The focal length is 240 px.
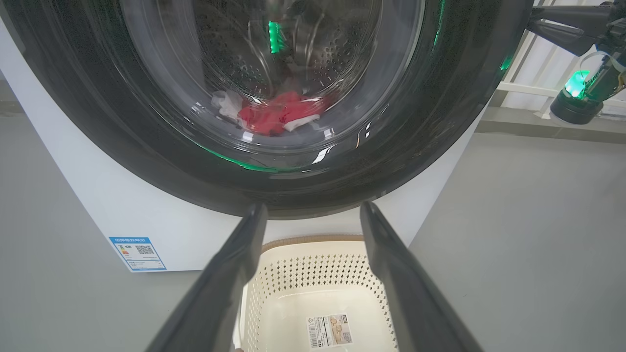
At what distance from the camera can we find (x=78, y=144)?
29.1cm

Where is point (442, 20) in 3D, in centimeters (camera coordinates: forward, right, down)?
(22.7, 12.7, -16.7)

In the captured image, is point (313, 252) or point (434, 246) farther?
point (434, 246)

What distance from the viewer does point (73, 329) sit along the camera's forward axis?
1.348ft

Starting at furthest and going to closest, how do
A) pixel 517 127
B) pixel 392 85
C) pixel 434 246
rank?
pixel 517 127 → pixel 434 246 → pixel 392 85

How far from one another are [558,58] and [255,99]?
1.806 m

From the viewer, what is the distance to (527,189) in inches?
35.52

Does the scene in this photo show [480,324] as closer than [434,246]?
Yes

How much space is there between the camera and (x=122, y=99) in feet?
0.812

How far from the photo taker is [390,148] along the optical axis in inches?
12.05

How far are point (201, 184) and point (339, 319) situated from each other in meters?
0.370

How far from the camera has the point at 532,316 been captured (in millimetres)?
511

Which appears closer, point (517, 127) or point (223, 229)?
point (223, 229)

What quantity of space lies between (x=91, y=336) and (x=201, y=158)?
0.415m

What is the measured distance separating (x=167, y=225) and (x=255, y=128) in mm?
232

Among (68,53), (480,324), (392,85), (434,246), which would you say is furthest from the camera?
(434,246)

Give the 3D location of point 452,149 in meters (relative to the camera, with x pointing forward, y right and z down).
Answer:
(0.372, 0.220, -0.063)

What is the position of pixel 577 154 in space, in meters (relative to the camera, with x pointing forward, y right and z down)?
(1.188, 1.402, -0.185)

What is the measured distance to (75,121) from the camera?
0.246 meters

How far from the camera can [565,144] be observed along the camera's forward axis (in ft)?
4.181

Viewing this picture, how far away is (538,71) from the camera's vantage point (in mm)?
1293

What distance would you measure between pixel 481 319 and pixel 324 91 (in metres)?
0.570

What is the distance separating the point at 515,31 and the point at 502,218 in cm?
73.3
